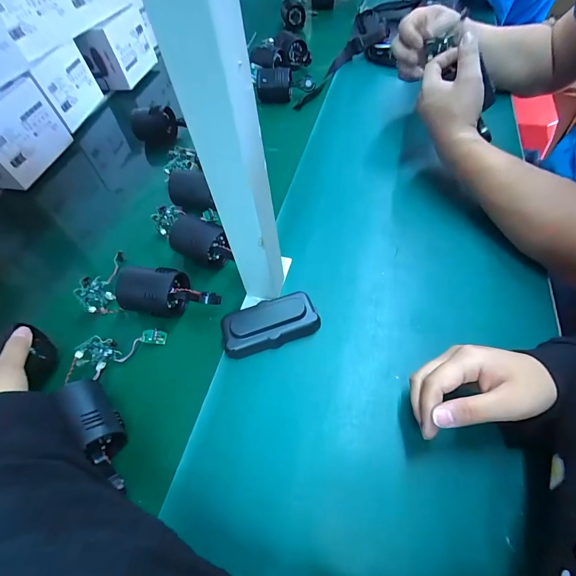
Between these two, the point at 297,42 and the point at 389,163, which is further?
the point at 297,42

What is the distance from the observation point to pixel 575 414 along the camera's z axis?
0.720ft

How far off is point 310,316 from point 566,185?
330 millimetres

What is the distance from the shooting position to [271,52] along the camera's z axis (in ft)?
2.17

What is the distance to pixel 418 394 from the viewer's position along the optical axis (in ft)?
0.87

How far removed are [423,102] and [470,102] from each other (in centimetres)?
5.9

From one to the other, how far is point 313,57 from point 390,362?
41.03 inches

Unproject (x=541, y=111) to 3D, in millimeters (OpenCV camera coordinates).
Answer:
(732, -509, 912)

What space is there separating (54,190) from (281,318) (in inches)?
21.34

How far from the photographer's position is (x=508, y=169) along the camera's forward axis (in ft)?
1.27

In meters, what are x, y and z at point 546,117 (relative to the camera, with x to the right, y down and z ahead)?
(0.757, -0.500, 0.923)

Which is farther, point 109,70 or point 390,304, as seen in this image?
point 109,70

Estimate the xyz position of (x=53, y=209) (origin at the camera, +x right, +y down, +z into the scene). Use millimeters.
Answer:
(-441, -148, 594)

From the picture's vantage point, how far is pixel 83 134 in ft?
2.23

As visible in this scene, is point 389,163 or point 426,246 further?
point 389,163

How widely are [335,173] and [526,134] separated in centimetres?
83.4

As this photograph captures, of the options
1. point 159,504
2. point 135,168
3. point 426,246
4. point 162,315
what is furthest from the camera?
point 135,168

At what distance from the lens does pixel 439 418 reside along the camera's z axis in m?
0.24

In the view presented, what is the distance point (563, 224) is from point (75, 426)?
0.53 meters

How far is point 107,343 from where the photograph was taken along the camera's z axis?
0.34 m

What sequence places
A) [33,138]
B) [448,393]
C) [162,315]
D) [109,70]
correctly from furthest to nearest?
[109,70] > [33,138] > [162,315] > [448,393]

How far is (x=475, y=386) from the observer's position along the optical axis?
250 millimetres

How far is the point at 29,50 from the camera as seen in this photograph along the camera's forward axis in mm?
512
